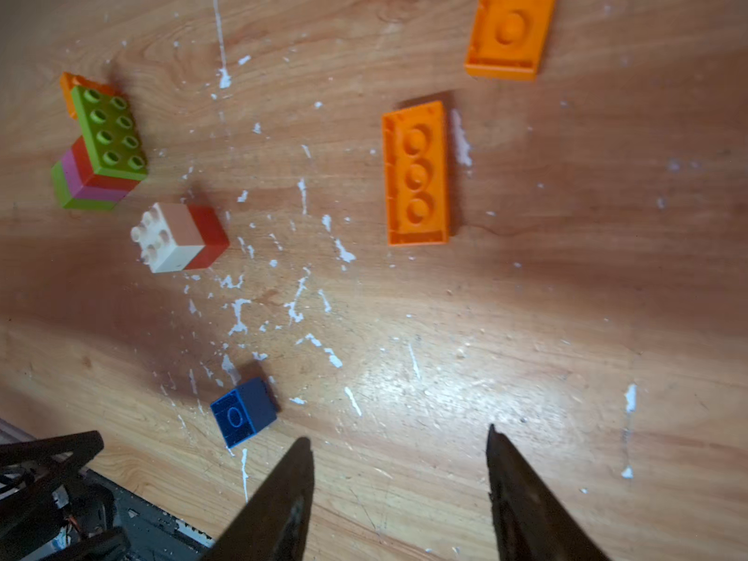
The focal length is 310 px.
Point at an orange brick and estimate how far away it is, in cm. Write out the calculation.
Location: (414, 135)
Endpoints: (385, 175), (446, 172)
Size in pixels = sqrt((446 - 385)^2 + (175 - 172)^2) = 61 px
True size: about 3.2 cm
Distance from the camera = focal length * true size / size in pixels = 310 * 3.2 / 61 = 16.3 cm
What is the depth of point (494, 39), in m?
0.141
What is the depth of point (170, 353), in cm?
27.0
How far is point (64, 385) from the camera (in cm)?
35.0
